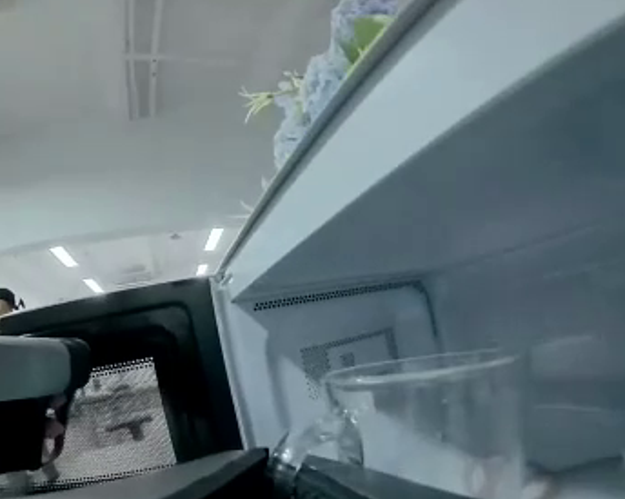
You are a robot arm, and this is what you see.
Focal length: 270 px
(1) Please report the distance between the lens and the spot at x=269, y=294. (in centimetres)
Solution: around 23.8 cm
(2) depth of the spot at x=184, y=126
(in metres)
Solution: around 2.765 m
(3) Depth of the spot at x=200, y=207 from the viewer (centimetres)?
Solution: around 274.1 cm
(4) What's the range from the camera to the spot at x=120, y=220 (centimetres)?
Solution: around 235.3 cm
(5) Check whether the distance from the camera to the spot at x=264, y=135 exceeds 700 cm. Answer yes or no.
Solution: no
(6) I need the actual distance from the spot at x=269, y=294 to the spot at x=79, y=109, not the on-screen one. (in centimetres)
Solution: around 332.9 cm
